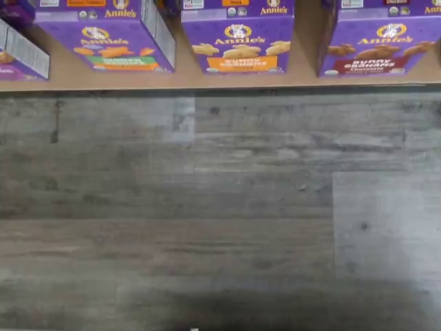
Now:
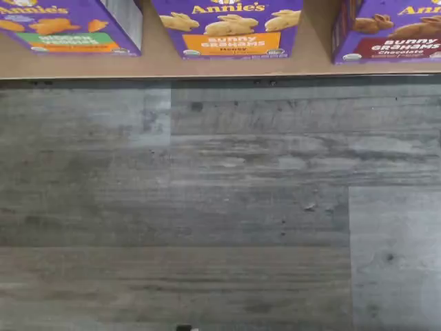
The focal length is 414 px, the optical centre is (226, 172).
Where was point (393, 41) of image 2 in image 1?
[359, 61]
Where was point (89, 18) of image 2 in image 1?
[142, 47]
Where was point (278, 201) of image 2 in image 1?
[278, 183]
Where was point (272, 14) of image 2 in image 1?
[270, 44]
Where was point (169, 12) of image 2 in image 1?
[199, 43]
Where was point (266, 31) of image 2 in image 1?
[267, 55]
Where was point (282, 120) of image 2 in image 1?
[281, 121]
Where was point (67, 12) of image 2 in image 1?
[127, 42]
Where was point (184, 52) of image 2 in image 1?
[207, 69]
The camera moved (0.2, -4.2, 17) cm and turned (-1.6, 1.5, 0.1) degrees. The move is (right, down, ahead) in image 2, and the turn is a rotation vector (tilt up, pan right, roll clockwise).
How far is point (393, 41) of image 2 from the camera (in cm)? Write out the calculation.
In image 1: (359, 61)
Lens distortion: small
Without the rotation = (359, 61) rotated by (1.6, -1.5, -0.1) degrees = (348, 49)
Disparity in x = 348 - 393 = -45 px
Pixels from centre = 348 - 226 = 122 px
Depth = (focal length * move right - pixels from centre * move ahead) / disparity = (414 * 0.2 - 122 * 17) / (-45) = (82.8 - 2074) / (-45) = -1991.2 / (-45) = 44.2 cm
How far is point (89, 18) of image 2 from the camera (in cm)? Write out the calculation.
In image 1: (142, 47)
Lens distortion: small
Without the rotation = (142, 47) rotated by (1.6, -1.5, -0.1) degrees = (130, 34)
Disparity in x = 130 - 89 = 41 px
Pixels from centre = 130 - 226 = -96 px
Depth = (focal length * move right - pixels from centre * move ahead) / disparity = (414 * 0.2 - (-96) * 17) / 41 = (82.8 - (-1632)) / 41 = 1714.8 / 41 = 41.8 cm
